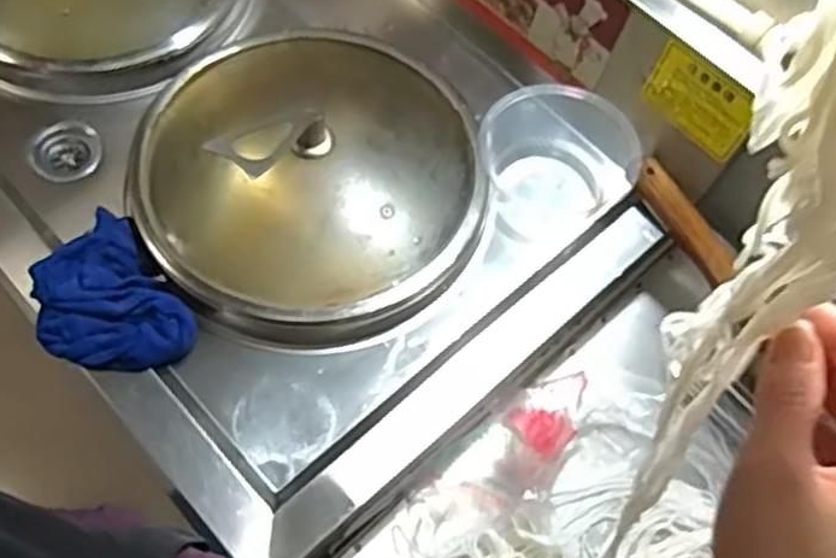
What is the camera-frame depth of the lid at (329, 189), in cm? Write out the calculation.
Edge pixels: (126, 189), (487, 189)
True size parallel to the image plane ~ 32.9 cm
Size in the image = 487 - 126 = 361 px
Focal length ~ 810 px
Distance from the camera = focal length * true size / size in the image = 810 * 32.9 / 361 = 73.8 cm
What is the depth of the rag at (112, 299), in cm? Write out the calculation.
Edge pixels: (95, 210), (192, 349)
True size parallel to the image plane ~ 14.9 cm
Size in the image = sqrt((192 - 95)**2 + (349 - 210)**2) = 169 px
Distance from the camera = focal length * true size / size in the image = 810 * 14.9 / 169 = 71.4 cm
